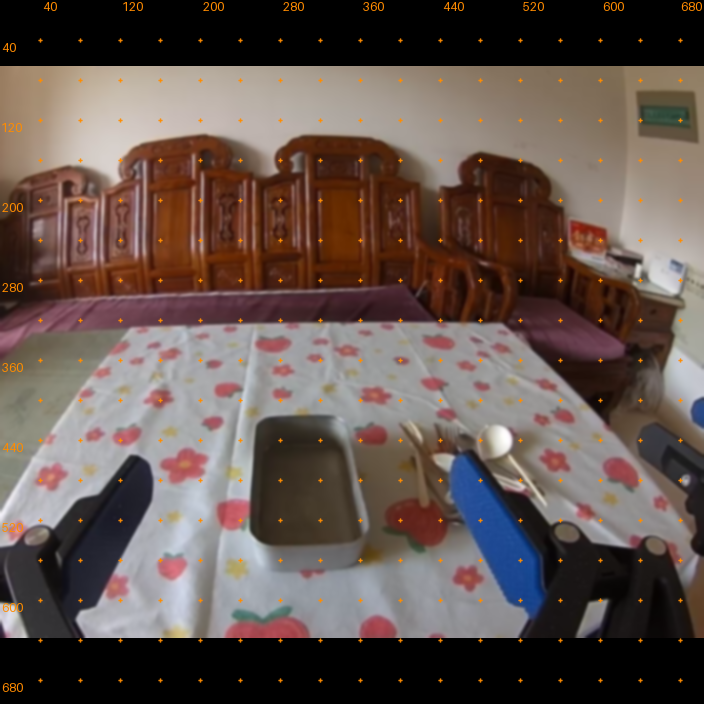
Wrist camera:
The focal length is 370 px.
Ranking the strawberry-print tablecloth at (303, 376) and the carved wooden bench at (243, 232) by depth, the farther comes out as the carved wooden bench.
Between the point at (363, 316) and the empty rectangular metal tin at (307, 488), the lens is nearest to the empty rectangular metal tin at (307, 488).
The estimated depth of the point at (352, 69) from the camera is fifty inches.
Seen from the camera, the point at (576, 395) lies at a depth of twenty-seven inches.
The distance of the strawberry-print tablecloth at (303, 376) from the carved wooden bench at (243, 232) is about thirty-nine inches.
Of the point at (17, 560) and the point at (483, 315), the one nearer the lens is the point at (17, 560).
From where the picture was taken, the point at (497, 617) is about twelve inches away.
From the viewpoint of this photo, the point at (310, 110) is fifty-three inches away.
